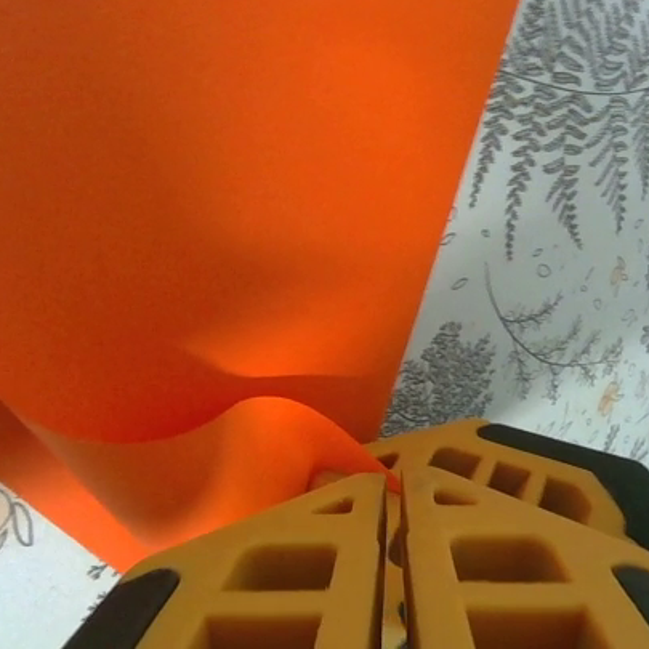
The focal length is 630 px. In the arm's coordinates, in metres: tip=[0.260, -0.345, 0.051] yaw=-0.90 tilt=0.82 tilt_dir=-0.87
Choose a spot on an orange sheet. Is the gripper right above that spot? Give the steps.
Orange sheet: pixel (221, 84)
Spot straight below the gripper: (245, 398)
Gap right in the picture ~ 0.003 m
Gap up in the picture ~ 0.057 m
Picture right, in the arm's axes = (cos(yaw), sin(yaw)) = (cos(-0.90), sin(-0.90)) = (0.622, -0.783)
Picture up, in the arm's axes = (-sin(yaw), cos(yaw)) = (0.783, 0.622)
Move = gap right * picture right + gap up * picture up = 0.003 * (0.622, -0.783) + 0.057 * (0.783, 0.622) = (0.046, 0.033) m
New position = tip + move = (0.260, -0.345) + (0.046, 0.033) = (0.306, -0.312) m
Length of the move = sqrt(0.046**2 + 0.033**2) = 0.057 m
Lined up (within 0.02 m)? 0.057 >= 0.02, so no
